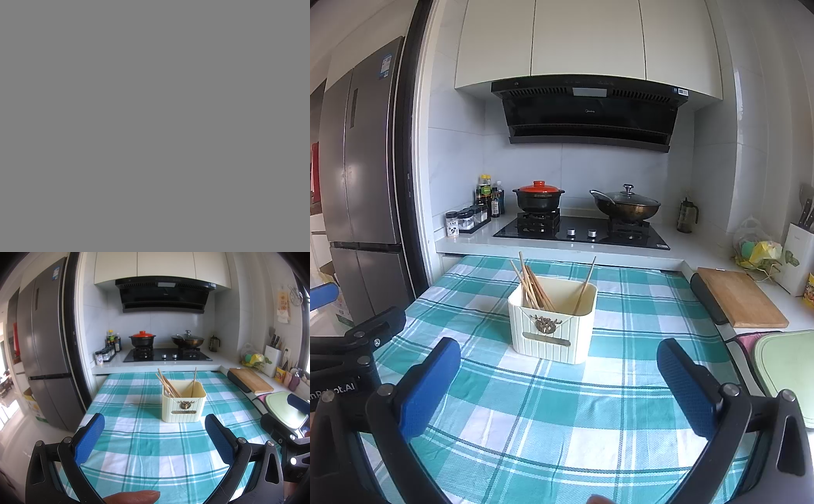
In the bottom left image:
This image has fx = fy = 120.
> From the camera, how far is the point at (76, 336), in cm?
Around 65.4 centimeters.
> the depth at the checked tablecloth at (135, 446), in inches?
Estimated at 14.2 inches.
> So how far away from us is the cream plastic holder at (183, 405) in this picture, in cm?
That's 40.6 centimeters.
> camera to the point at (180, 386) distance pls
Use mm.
508 millimeters, roughly.
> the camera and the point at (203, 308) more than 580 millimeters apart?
yes
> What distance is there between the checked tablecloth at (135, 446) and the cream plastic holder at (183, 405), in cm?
Around 21.9 centimeters.
